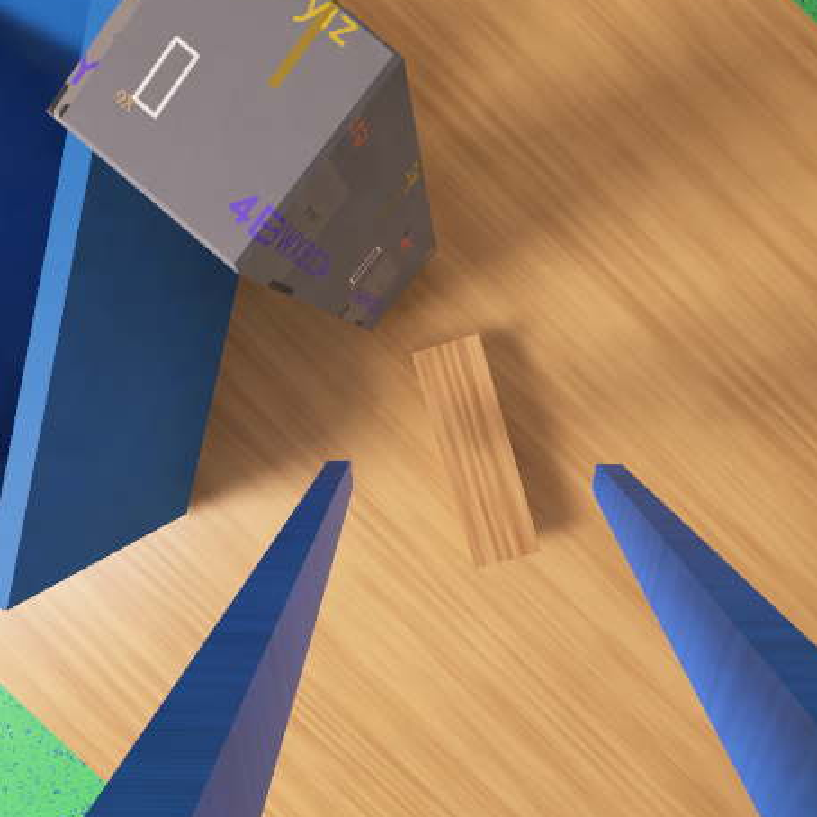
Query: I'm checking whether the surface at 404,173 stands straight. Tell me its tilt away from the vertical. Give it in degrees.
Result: 0
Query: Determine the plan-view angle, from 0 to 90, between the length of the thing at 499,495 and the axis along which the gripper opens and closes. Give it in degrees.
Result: 73
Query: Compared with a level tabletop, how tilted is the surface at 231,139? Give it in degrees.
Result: 0
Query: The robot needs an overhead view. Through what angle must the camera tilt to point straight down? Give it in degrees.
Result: 8
